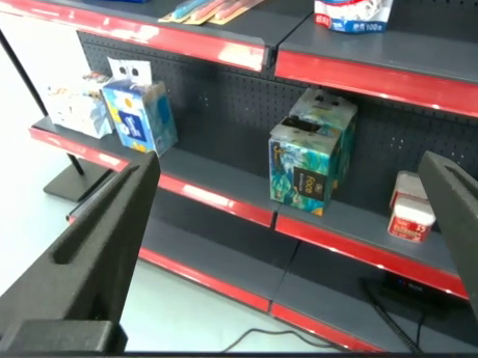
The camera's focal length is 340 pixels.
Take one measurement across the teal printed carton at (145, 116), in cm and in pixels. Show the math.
Real size ≈ 15.7 cm
Opposite edges: (115, 124), (170, 110)
Size in the image = √((170 − 115)² + (124 − 110)²) = 57 px
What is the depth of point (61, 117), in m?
1.02
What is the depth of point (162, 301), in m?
1.15
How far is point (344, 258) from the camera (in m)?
1.11
